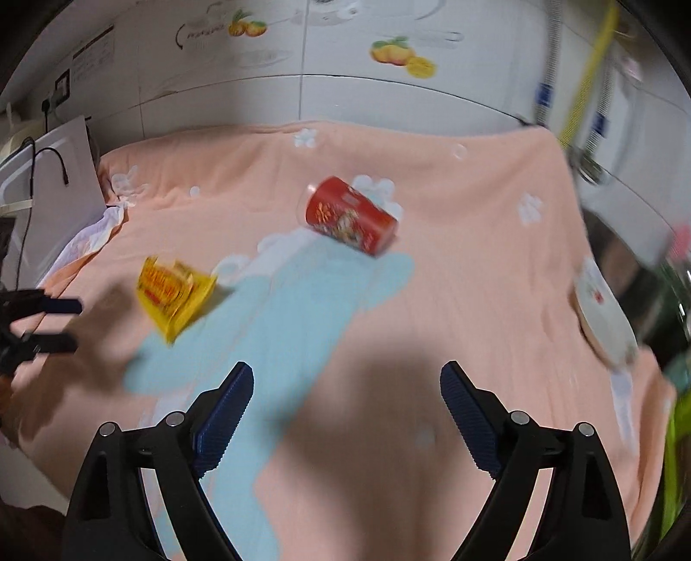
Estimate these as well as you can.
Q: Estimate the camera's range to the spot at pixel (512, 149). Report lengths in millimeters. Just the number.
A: 295
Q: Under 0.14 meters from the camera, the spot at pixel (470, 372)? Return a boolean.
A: false
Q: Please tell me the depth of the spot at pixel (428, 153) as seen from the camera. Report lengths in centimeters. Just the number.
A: 34.9
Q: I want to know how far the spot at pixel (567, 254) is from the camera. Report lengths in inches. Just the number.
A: 12.2
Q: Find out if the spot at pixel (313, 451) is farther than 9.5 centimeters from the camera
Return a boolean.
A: true
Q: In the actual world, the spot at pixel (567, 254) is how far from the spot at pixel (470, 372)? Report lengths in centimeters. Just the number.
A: 28.3
